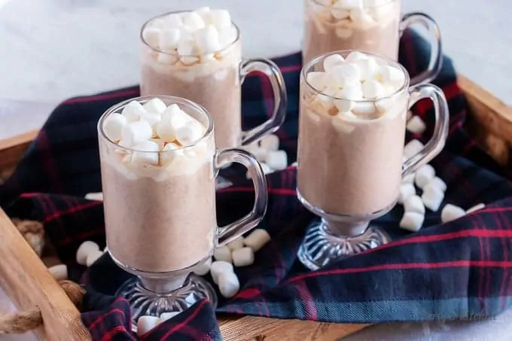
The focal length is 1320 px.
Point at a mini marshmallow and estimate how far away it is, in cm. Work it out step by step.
Location: (135, 133)
Opposite edges: (119, 141), (150, 126)
Span in pixels = √((150 − 119)² + (141 − 126)²) = 34 px
Physical span ≈ 2.1 cm
Depth = focal length × physical span / span in pixels = 1320 × 2.1 / 34 = 81.5 cm
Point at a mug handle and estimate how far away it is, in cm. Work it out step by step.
Location: (258, 193)
Opposite edges: (243, 150), (243, 233)
Span in pixels = 233 − 150 = 83 px
Physical span ≈ 5.3 cm
Depth = focal length × physical span / span in pixels = 1320 × 5.3 / 83 = 84.3 cm
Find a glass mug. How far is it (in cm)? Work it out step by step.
Location: (168, 214)
Opposite edges: (159, 315), (179, 98)
Span in pixels = √((179 − 159)² + (315 − 98)²) = 218 px
Physical span ≈ 13.5 cm
Depth = focal length × physical span / span in pixels = 1320 × 13.5 / 218 = 81.7 cm
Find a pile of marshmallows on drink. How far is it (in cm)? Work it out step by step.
Location: (191, 36)
Opposite edges: (145, 41), (236, 30)
Span in pixels = √((236 − 145)² + (41 − 30)²) = 92 px
Physical span ≈ 6.3 cm
Depth = focal length × physical span / span in pixels = 1320 × 6.3 / 92 = 90.4 cm
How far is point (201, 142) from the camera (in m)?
0.797
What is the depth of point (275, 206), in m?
0.934
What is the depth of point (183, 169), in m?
0.794
